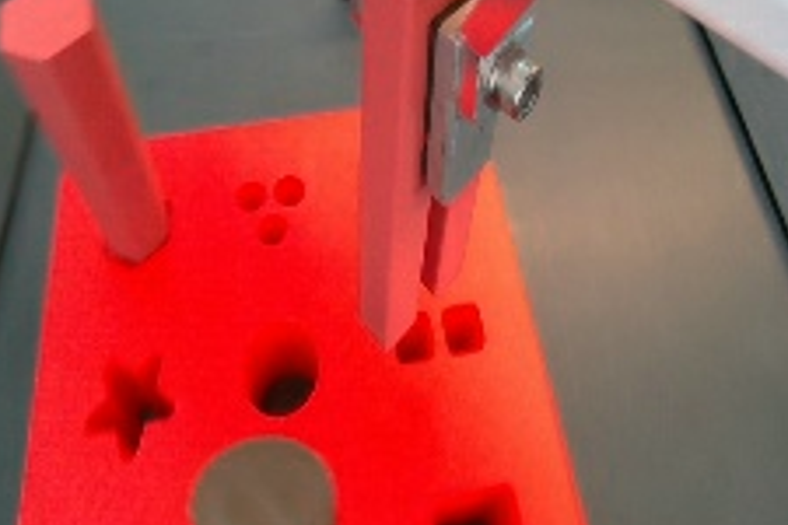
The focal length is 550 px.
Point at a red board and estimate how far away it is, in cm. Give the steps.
Position in the image: (162, 365)
Edge pixels: (36, 402), (551, 402)
Size in the image = 551 - 36 = 515 px
Physical size ≈ 22.9 cm
Depth = focal length × physical size / size in the image = 550 × 22.9 / 515 = 24.5 cm
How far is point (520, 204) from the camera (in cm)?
35.7
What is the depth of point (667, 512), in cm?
28.3
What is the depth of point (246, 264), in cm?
27.2
